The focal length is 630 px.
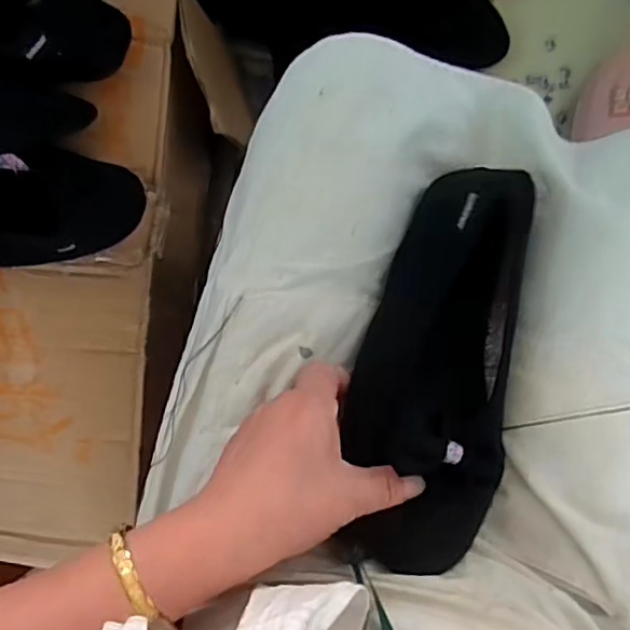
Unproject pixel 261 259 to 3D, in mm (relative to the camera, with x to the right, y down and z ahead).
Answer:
(-34, -36, 408)

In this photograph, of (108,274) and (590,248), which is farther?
(108,274)

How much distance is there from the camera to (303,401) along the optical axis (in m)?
0.345

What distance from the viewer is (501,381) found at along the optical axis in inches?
15.62

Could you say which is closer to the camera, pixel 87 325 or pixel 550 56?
pixel 87 325

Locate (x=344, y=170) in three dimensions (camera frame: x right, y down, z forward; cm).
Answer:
(1.9, -9.0, 39.8)

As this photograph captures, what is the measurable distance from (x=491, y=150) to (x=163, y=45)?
319mm

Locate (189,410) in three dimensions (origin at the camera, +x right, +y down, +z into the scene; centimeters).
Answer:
(-8.6, 6.5, 43.3)

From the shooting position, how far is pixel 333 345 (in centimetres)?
40.6

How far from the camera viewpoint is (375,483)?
345mm

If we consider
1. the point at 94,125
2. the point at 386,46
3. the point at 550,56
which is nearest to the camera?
the point at 386,46

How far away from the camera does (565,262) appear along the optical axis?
39.9cm

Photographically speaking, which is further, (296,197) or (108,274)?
(108,274)

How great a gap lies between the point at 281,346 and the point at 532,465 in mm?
176

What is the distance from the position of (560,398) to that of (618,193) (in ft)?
0.440

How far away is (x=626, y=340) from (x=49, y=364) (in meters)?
0.481

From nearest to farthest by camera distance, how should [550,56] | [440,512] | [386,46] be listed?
[440,512] → [386,46] → [550,56]

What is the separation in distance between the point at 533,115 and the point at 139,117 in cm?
34.1

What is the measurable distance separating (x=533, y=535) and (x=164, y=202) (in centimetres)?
42.4

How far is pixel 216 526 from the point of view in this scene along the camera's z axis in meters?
0.297

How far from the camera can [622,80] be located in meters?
0.739

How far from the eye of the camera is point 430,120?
0.441 meters

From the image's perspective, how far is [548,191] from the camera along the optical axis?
0.401 m
